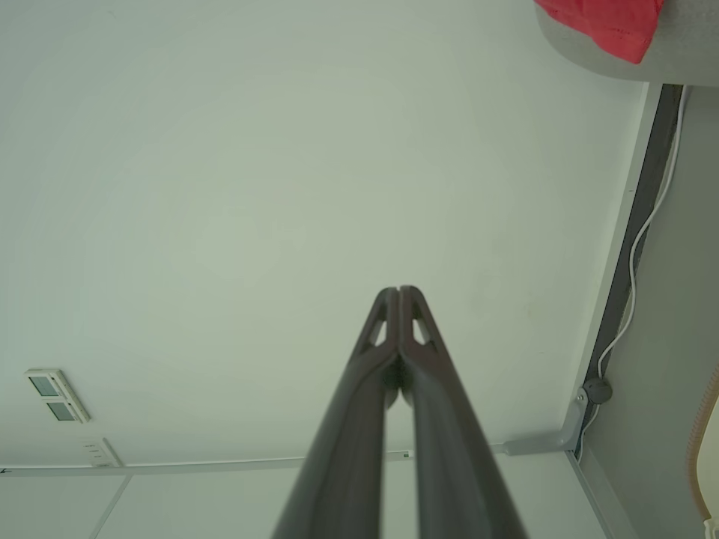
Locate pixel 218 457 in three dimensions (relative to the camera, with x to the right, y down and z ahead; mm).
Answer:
(-345, 462, 936)

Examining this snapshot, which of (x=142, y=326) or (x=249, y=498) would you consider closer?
(x=142, y=326)

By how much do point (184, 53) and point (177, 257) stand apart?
330 millimetres

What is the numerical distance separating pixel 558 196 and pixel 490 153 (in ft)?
0.487

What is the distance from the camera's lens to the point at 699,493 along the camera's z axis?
1.259ft

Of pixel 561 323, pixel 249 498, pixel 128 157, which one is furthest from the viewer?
pixel 249 498

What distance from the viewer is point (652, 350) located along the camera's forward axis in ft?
2.054

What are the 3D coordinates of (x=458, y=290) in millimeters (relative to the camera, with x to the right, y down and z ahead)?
(194, 41, 708)

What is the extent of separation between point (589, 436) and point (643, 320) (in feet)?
1.239

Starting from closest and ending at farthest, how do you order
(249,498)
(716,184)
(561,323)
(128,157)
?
(716,184)
(128,157)
(561,323)
(249,498)

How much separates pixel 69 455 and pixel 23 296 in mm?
479

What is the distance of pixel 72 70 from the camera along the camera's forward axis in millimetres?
539

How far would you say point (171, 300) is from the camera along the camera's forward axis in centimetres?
72.3

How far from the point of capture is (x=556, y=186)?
23.85 inches

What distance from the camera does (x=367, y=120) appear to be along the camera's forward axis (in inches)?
22.39

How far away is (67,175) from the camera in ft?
2.009

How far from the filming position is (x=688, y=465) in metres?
0.397

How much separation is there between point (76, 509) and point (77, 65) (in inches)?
37.12

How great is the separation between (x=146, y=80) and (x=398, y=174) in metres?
0.393

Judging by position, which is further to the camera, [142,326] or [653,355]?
[142,326]

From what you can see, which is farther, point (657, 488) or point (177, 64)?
point (657, 488)

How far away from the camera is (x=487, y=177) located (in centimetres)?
60.4

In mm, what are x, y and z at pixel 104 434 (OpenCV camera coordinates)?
(-602, 391, 908)
